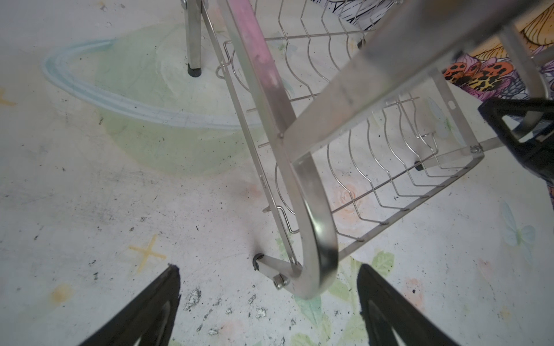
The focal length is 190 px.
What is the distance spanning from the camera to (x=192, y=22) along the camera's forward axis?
179mm

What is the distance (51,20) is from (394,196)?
1.553ft

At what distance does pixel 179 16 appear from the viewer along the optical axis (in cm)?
25.6

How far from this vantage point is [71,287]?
0.527 feet

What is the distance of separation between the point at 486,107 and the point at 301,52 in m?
0.252

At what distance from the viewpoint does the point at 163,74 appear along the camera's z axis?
22.9cm

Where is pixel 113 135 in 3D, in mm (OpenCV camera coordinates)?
(-158, -29, 197)

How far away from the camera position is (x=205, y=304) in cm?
18.7

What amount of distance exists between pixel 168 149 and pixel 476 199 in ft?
1.720

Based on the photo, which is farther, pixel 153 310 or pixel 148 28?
pixel 148 28

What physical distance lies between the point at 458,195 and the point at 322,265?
0.405 meters

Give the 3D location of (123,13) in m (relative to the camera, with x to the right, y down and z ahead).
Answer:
(-0.175, -0.172, 0.233)

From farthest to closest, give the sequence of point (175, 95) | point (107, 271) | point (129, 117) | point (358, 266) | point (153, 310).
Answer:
point (358, 266) → point (175, 95) → point (129, 117) → point (107, 271) → point (153, 310)

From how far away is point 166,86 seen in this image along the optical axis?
0.743 feet

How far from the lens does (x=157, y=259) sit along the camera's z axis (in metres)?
0.184

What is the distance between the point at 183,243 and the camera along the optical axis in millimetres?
194

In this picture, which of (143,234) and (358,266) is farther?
(358,266)

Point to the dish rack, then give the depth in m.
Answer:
[317, 233], 0.092 m
